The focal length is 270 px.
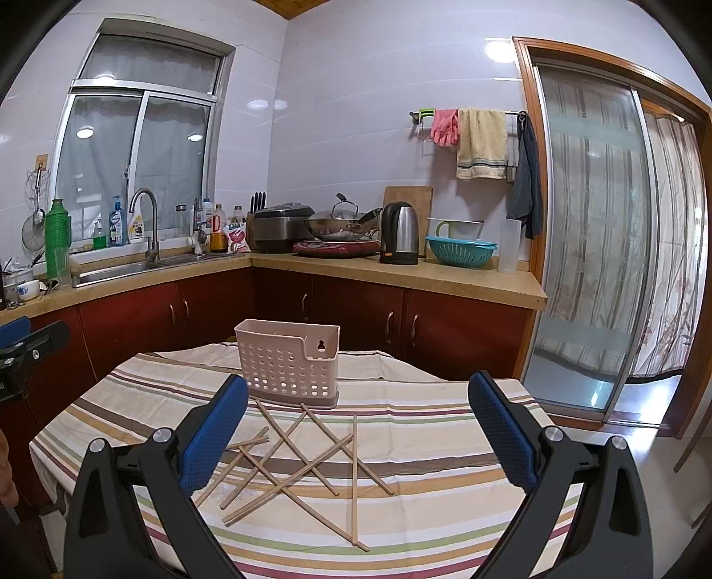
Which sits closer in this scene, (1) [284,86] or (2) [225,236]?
(2) [225,236]

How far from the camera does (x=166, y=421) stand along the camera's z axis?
14.63 inches

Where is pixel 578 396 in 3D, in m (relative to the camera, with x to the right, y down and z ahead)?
(1.331, 0.585, 1.150)

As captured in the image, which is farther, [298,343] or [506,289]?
[506,289]

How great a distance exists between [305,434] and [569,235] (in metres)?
1.478

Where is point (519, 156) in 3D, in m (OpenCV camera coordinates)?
(0.706, -0.613, 0.907)

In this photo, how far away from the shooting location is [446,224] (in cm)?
106.8

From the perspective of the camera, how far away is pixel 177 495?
0.044 m

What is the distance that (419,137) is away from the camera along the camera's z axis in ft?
3.948

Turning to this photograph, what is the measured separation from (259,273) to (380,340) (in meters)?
0.631

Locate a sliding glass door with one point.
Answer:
(592, 267)

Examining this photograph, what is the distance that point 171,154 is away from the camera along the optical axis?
1292 mm

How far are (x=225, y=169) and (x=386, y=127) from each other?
3.433ft

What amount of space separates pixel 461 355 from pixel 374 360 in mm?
274

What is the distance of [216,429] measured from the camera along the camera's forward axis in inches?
3.10

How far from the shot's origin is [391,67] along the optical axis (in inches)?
45.68

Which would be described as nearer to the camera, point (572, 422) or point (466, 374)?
point (466, 374)

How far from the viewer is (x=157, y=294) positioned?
0.781 metres
